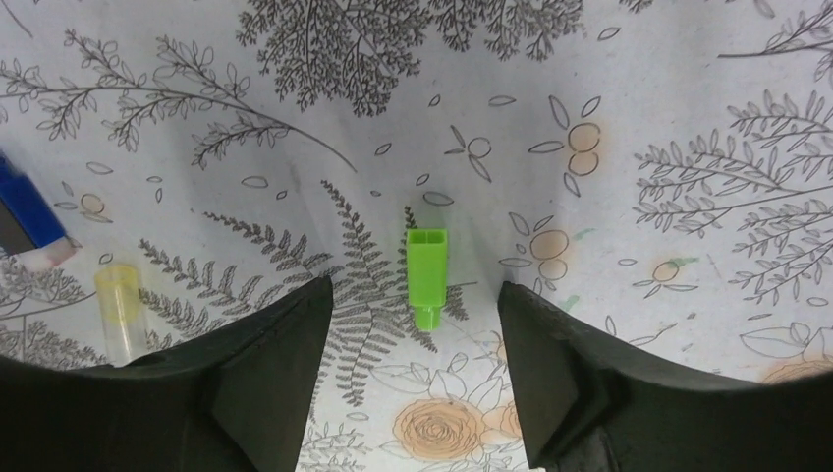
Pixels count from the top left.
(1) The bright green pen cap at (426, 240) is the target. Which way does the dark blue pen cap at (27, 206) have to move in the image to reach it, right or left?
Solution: Right.
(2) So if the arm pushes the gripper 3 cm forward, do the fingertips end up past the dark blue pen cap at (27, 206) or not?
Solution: Yes.
